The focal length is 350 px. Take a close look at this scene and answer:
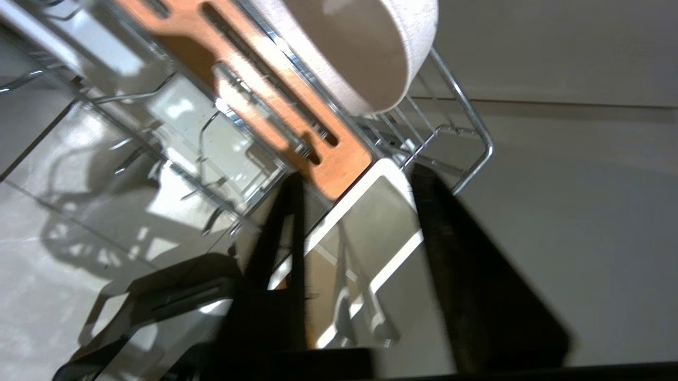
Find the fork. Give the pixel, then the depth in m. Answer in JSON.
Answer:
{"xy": [344, 312], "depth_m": 0.269}

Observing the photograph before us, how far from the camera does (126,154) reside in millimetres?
709

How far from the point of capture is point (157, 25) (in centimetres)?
18.2

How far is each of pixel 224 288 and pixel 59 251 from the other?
0.385 m

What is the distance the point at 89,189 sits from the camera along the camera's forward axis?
0.700 m

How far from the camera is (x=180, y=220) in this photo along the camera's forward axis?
78.8 cm

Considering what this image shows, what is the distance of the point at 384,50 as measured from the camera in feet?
0.594

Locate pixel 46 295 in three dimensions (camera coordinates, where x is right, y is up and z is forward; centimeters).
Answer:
(-61.3, -22.3, 72.9)

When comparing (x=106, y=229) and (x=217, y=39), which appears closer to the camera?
(x=217, y=39)

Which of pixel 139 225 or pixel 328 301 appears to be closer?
pixel 328 301

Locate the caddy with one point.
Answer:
(394, 175)

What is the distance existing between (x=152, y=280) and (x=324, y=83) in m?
0.758

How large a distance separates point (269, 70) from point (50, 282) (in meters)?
0.810

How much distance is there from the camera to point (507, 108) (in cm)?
38.2

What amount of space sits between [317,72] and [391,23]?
0.063 metres

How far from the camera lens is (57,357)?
2.527ft

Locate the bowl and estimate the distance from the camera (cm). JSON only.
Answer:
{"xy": [365, 48], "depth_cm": 18.9}

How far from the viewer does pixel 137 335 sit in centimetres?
57.4

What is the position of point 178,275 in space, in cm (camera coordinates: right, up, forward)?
(-37.1, -20.0, 80.9)
